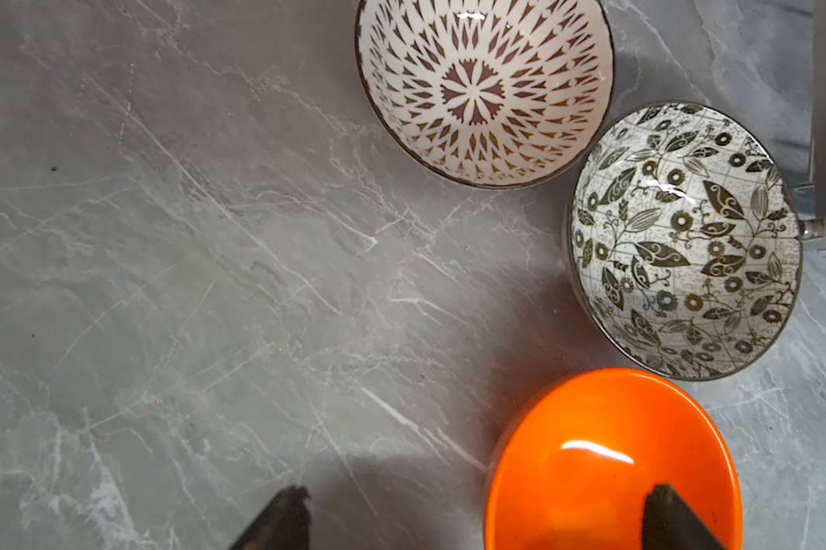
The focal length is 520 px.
### Someone wants to drag the bowl whole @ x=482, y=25 to the leaf-patterned bowl @ x=684, y=222. Do they drag it right or left in the picture?
right

### With the bowl whole as the fixed target, is the leaf-patterned bowl @ x=684, y=222 moved down or up in the image?
up

### Is the width of the leaf-patterned bowl @ x=684, y=222 shorter than 5 cm?
nope

### Can you tell me if the bowl whole is right or left of the orange bowl @ x=616, y=434 in this shot?
left

### Direction in the image for moving the orange bowl @ x=616, y=434 to the bowl whole? Answer up or down.
up

